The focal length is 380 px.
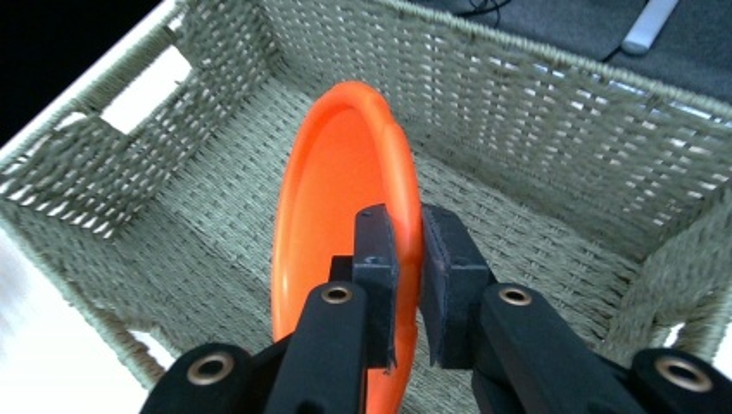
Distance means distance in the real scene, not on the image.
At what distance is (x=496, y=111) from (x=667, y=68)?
4.088 ft

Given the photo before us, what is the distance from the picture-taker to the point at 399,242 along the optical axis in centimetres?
9.1

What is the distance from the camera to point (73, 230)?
0.966ft

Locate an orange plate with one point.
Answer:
(346,214)

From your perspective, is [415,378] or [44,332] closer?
[415,378]

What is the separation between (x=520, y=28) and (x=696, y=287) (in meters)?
1.403

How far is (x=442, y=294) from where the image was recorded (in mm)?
75

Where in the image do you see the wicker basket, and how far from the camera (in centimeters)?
[537, 130], 25.6 centimeters

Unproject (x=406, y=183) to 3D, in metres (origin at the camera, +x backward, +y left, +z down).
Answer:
(-0.096, -0.010, -0.006)

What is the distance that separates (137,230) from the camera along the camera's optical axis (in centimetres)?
34.7

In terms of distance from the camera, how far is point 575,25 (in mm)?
1288

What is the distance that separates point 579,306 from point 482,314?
23.1 centimetres

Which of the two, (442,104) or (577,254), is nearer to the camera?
(577,254)

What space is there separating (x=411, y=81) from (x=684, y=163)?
18.3cm

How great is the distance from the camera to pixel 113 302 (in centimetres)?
22.4

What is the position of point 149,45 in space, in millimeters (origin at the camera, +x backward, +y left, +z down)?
(-284, 165, -123)

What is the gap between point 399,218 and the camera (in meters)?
0.093

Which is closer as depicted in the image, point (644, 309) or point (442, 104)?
point (644, 309)

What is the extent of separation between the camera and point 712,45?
1127 millimetres
